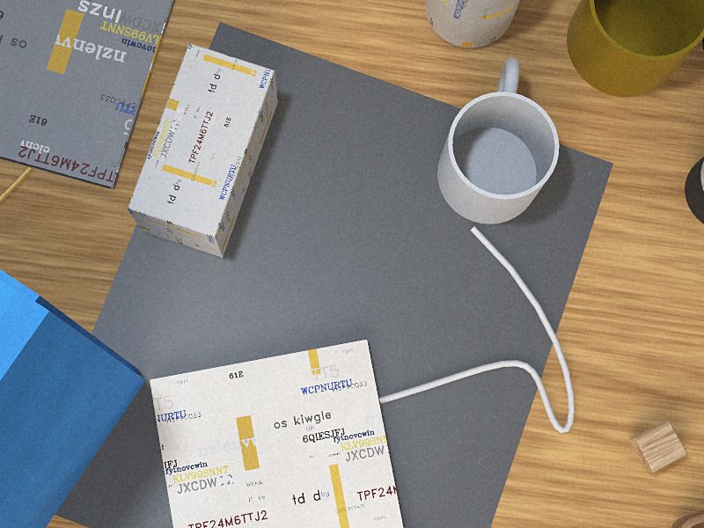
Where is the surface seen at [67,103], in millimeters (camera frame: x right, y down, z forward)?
(-210, -119, 925)

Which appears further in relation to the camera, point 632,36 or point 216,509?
point 632,36

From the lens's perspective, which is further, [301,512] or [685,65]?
[685,65]

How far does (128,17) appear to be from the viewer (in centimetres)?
93.9

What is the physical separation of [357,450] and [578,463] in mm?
159

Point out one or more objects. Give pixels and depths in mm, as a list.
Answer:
- mug [497, 153]: 932 mm

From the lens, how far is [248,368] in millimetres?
889

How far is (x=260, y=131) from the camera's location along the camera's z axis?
894 mm

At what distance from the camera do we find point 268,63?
0.944m

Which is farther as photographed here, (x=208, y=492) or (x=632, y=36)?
(x=632, y=36)

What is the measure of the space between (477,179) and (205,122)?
0.208 m

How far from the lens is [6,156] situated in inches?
36.06

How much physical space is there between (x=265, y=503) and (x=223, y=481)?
0.033 meters

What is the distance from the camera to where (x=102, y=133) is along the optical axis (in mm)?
921

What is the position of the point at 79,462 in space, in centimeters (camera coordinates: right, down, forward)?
(-18.5, 13.5, 85.0)

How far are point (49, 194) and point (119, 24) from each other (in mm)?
139

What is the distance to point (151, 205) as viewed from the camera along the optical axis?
33.33 inches

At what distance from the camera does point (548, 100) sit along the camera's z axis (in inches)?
37.23
